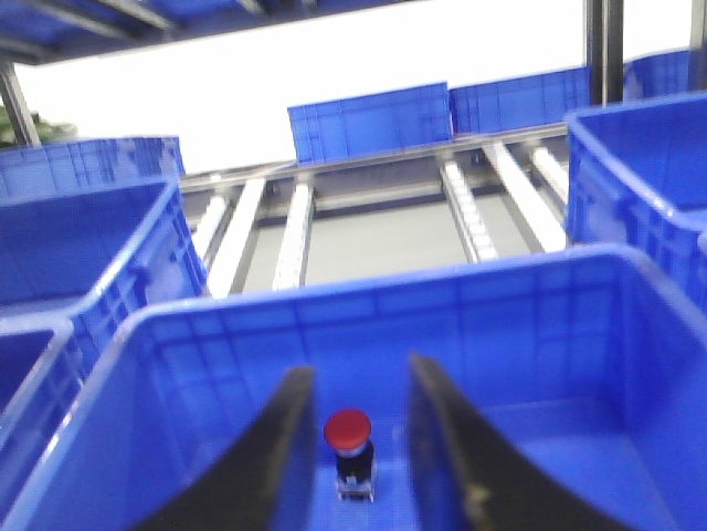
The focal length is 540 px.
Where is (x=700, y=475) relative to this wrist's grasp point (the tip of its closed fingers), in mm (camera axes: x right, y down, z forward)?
(230, 115, 247)

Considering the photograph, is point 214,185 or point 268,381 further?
point 214,185

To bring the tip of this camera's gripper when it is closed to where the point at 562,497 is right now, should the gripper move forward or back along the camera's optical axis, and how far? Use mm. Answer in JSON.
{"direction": "back", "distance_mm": 50}

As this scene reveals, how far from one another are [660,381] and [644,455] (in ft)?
0.27

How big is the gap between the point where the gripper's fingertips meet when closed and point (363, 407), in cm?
42.2

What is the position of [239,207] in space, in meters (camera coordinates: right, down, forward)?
(-0.210, -0.086, 1.030)

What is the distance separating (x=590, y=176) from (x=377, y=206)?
1.782ft

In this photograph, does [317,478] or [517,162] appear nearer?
[317,478]

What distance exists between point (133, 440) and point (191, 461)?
0.356 ft

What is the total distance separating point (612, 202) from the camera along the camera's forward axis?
575 mm

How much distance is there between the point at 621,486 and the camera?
0.44m

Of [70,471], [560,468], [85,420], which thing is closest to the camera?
[70,471]

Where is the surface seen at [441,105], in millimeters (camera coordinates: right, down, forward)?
(244, -394, 1462)

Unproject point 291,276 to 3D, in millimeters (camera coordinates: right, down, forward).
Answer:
(-88, 34, 809)

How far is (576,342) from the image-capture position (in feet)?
1.59

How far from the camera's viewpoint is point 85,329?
491mm

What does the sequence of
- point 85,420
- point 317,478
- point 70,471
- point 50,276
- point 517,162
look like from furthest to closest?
point 517,162, point 50,276, point 317,478, point 85,420, point 70,471

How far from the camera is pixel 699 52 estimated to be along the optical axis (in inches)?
46.90

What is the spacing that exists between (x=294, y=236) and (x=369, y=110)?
65.6 cm

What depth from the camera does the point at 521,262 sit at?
1.474 ft

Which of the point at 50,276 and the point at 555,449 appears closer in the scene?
the point at 555,449

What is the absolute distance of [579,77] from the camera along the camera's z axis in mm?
1782

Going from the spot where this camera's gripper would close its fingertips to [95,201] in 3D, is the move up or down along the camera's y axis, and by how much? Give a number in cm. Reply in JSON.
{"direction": "up", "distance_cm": 10.4}

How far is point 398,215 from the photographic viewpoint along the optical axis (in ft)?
3.57

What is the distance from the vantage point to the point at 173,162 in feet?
6.36

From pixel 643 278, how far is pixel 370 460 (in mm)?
260

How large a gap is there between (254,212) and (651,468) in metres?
0.75
